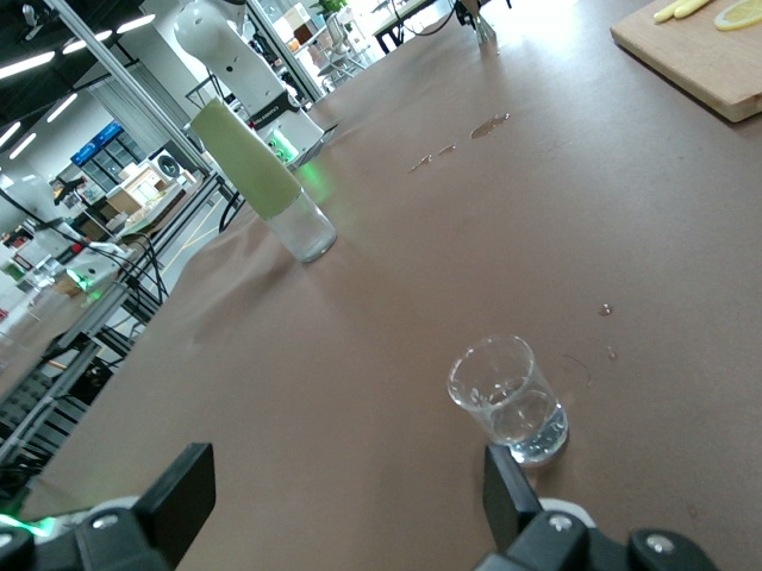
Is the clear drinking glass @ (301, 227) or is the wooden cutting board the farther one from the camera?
The clear drinking glass, it's more distant.

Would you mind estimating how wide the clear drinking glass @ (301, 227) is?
Maybe 71 millimetres.

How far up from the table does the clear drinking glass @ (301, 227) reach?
It stands 68 millimetres high.

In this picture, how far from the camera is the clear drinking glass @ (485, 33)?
Close to 972 millimetres.

